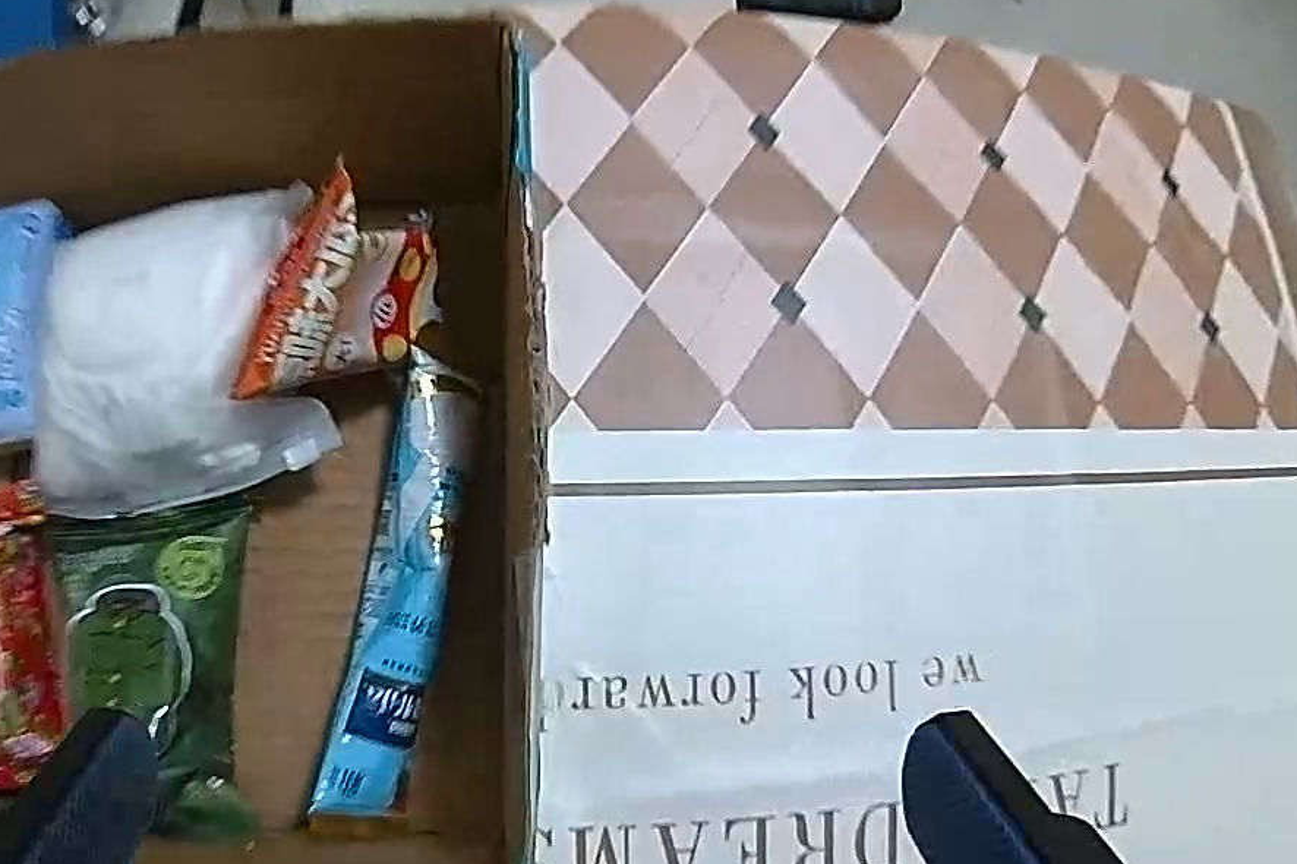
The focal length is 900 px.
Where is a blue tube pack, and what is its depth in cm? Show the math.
Location: (409, 593)
Edge pixels: (351, 818), (454, 373)
Apparent size = √((454 - 351)² + (818 - 373)²) = 457 px
Actual size ≈ 14.7 cm
Distance from the camera = focal length × actual size / apparent size = 900 × 14.7 / 457 = 28.9 cm
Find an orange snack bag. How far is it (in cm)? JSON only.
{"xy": [319, 308], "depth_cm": 25.9}
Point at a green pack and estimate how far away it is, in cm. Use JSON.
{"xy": [154, 620], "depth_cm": 26.5}
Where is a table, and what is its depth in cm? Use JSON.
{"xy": [898, 224], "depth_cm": 35.2}
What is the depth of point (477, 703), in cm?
29.2
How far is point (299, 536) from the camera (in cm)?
30.9
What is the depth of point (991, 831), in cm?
8.5
